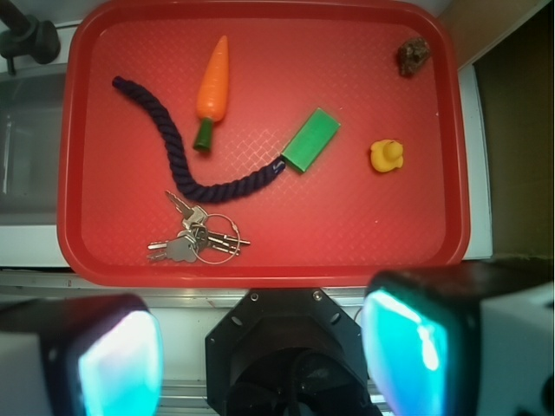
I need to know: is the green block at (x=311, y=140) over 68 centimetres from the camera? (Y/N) N
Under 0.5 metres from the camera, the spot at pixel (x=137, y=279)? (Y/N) Y
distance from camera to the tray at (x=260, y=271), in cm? 27.3 centimetres
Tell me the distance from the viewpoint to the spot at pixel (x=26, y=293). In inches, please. 11.1 inches
